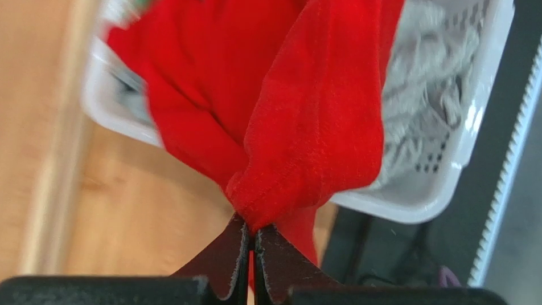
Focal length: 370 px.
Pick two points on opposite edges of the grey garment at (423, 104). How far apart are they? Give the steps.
True size ≈ 15.2 cm
Endpoints: (410, 170), (443, 11)
Size in pixels = √((443 - 410)² + (170 - 11)²) = 162 px
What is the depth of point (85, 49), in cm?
42.5
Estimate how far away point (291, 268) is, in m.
0.085
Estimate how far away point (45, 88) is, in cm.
46.5
